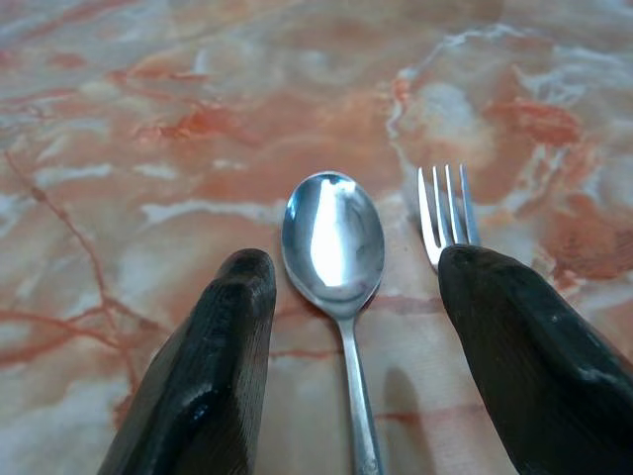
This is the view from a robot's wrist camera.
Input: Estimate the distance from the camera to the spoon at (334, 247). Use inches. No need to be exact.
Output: Its depth is about 6 in.
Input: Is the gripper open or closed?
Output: The gripper is open.
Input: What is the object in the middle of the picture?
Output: It is a shiny metal spoon.
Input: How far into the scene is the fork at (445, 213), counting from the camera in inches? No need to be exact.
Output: Around 7 in.
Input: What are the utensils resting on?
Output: They are resting on a marble-patterned surface.
